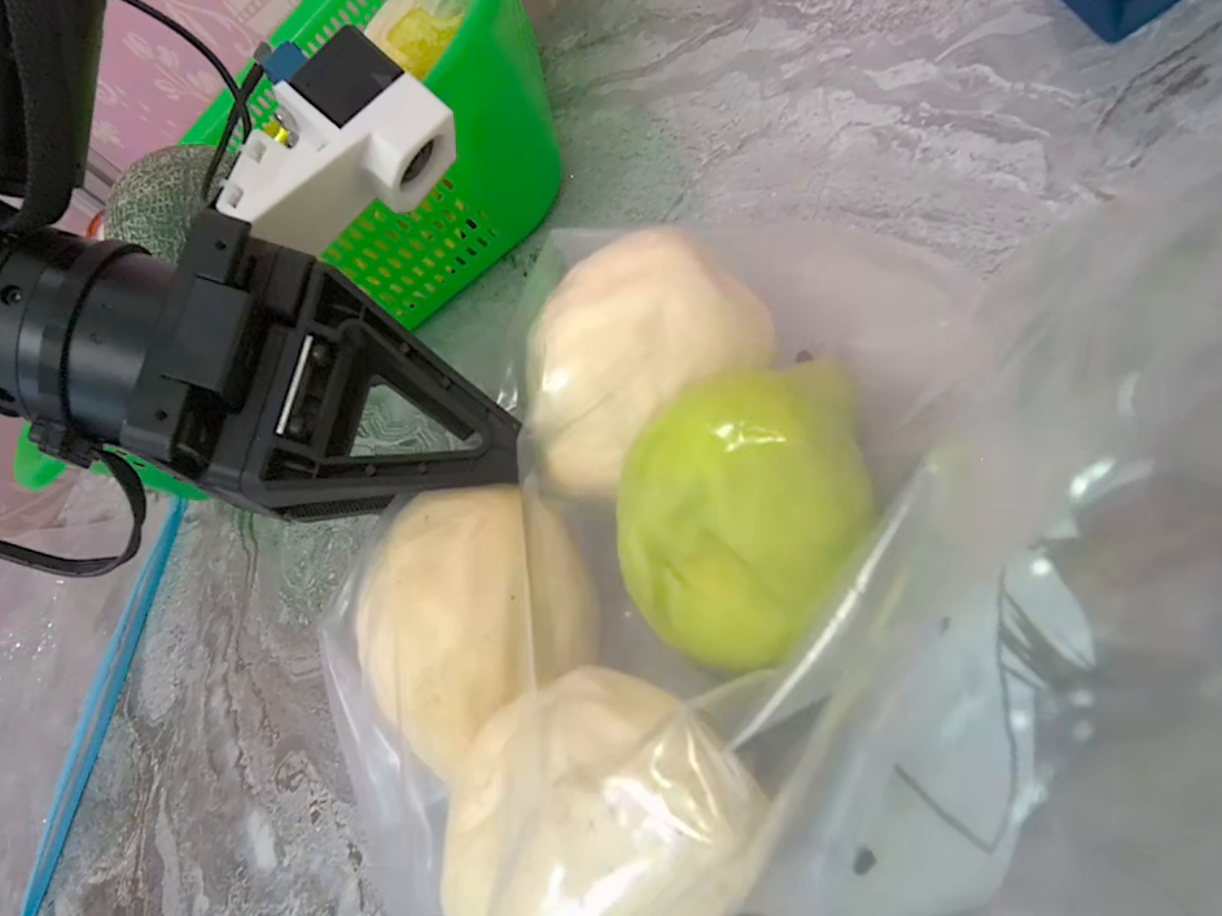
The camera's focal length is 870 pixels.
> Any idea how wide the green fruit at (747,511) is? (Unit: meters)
0.066 m
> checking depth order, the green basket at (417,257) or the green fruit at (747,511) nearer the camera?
The green fruit
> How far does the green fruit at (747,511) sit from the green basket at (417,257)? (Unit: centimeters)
26.8 cm
